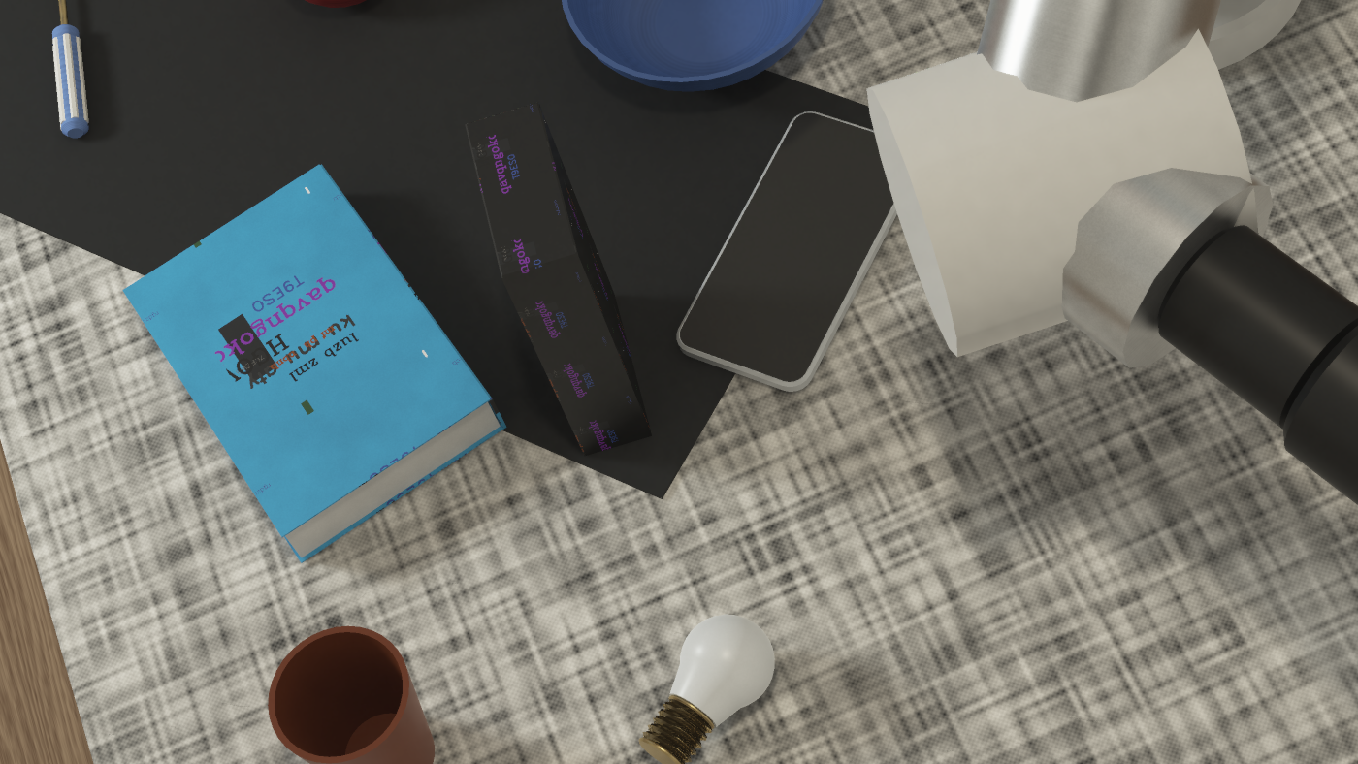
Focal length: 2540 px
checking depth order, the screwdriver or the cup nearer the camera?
the cup
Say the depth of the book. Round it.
1.3 meters
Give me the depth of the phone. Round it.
1.3 meters
